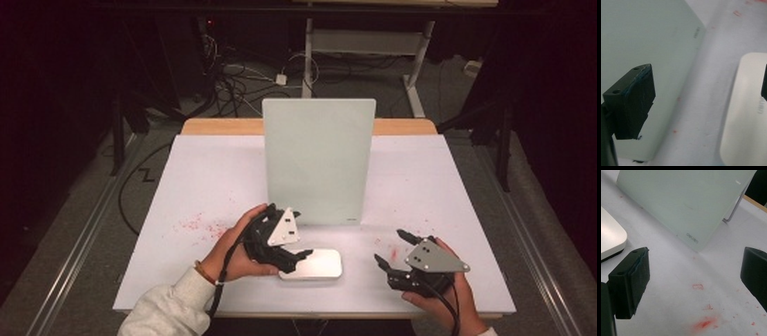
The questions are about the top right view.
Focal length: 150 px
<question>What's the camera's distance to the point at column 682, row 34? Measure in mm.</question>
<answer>214 mm.</answer>
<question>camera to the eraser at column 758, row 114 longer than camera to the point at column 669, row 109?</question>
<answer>No.</answer>
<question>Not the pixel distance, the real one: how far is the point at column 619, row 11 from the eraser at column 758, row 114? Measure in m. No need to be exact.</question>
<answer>0.18 m.</answer>
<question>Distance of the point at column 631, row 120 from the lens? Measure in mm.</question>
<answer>75 mm.</answer>
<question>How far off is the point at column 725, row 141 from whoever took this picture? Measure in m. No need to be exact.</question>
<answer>0.16 m.</answer>
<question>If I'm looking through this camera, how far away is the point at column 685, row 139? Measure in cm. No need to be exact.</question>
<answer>18 cm.</answer>
